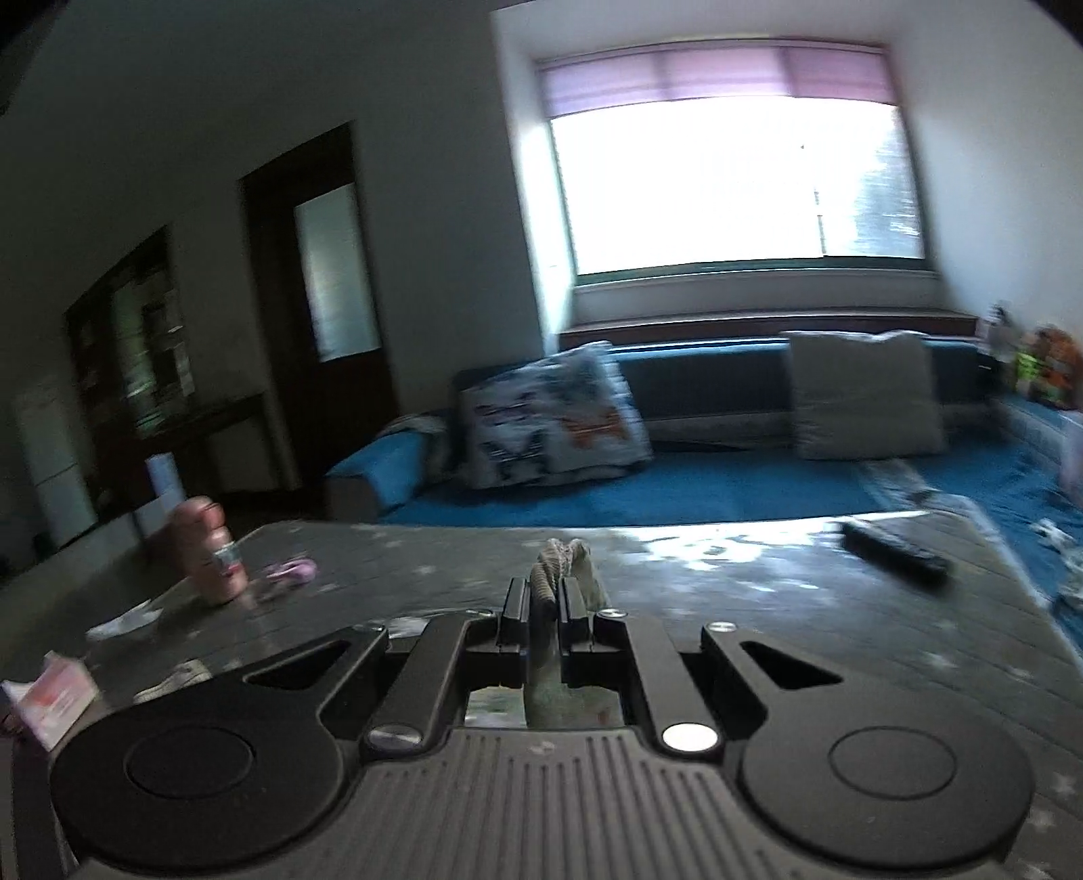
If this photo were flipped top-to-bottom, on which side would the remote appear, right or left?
right
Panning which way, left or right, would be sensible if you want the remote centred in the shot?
right
